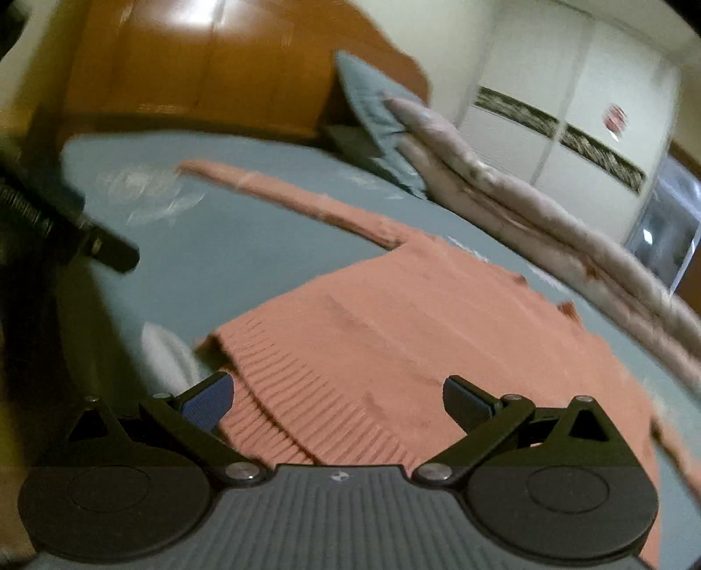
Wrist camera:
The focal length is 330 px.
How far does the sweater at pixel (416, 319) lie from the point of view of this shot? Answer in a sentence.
The sweater at pixel (416, 319) sits about 31.3 cm away.

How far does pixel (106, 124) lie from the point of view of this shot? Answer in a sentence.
Pixel (106, 124) sits about 54.1 cm away.

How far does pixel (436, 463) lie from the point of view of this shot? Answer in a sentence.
Pixel (436, 463) sits about 5.8 cm away.

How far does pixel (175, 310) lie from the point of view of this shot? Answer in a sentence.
Pixel (175, 310) sits about 22.6 cm away.

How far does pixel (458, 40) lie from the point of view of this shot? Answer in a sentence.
Pixel (458, 40) sits about 160.5 cm away.

